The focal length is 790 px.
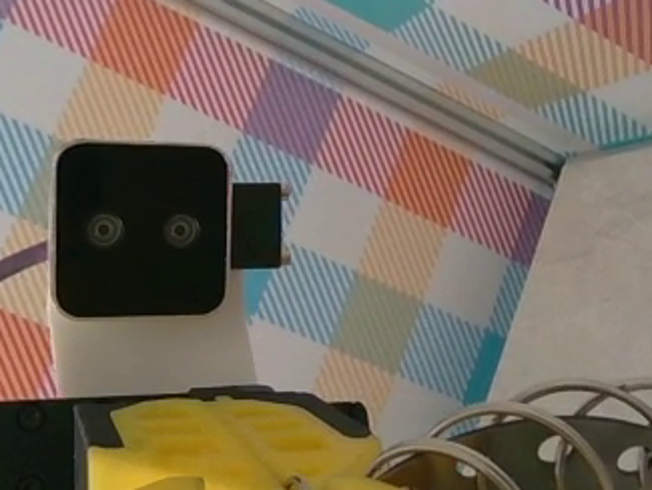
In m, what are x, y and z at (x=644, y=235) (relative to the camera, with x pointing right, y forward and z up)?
(0.284, 0.734, 0.009)

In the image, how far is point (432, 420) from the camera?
89.6 cm

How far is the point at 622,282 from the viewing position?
736 millimetres

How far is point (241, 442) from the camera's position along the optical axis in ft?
0.428

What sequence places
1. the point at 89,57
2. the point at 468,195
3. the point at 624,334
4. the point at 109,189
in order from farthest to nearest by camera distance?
the point at 468,195, the point at 89,57, the point at 624,334, the point at 109,189

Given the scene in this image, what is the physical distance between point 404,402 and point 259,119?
347 mm

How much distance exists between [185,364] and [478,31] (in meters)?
0.601

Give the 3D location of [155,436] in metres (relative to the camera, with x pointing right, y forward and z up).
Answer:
(-0.029, 0.133, -0.033)

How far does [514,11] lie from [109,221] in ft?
1.852

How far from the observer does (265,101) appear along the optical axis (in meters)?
0.838

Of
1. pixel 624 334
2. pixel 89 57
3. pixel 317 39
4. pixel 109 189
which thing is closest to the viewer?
pixel 109 189

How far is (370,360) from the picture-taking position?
87.0 cm

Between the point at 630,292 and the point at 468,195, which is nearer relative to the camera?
the point at 630,292

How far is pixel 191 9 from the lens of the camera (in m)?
0.811

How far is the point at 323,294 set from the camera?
853 mm

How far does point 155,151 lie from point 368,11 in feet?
2.019

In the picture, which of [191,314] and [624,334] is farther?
[624,334]

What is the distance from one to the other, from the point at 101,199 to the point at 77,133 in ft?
2.049

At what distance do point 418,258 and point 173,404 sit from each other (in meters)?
0.744

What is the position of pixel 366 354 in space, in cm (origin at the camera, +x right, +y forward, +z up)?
(4.2, 86.8, -11.8)

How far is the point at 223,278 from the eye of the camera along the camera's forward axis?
19.3 centimetres

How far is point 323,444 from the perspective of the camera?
0.445 feet

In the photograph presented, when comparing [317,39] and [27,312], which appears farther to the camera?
[317,39]
